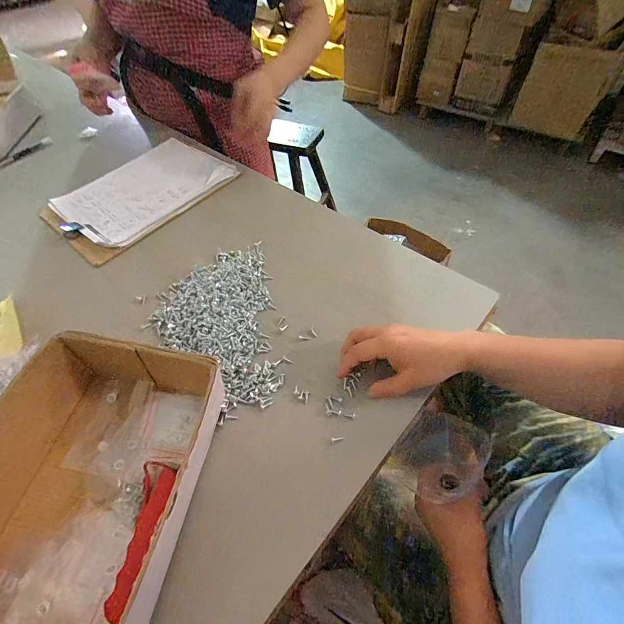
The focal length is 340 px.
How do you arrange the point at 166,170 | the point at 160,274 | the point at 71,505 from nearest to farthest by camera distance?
the point at 71,505
the point at 160,274
the point at 166,170

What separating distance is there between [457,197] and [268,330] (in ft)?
6.643

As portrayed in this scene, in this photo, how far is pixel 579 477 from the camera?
305mm

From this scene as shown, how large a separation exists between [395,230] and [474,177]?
57.62 inches

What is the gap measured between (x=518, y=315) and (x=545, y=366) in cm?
164.2

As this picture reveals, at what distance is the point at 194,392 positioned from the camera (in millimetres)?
388

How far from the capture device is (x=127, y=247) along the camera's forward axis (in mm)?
560

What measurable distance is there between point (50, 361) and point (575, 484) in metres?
0.516

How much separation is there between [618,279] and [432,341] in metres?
1.800

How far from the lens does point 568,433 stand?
1.584ft

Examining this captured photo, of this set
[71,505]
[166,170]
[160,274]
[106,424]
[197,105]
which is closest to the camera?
[71,505]

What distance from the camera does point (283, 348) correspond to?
435 millimetres

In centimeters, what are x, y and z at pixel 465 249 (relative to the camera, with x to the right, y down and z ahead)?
(81.8, -33.4, 179.1)

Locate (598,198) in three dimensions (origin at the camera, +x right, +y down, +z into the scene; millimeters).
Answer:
(1214, -481, 1422)

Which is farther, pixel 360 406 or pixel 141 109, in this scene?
pixel 141 109

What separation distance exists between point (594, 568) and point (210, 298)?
0.449 m

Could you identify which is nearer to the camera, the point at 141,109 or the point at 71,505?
the point at 71,505

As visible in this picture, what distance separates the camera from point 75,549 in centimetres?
29.9

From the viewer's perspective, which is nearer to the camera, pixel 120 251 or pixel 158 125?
pixel 120 251

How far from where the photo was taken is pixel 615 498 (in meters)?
0.258

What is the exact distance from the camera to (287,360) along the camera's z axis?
0.425 meters

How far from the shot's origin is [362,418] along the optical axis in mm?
381

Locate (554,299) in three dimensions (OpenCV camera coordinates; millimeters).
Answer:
(1191, -63, 1655)
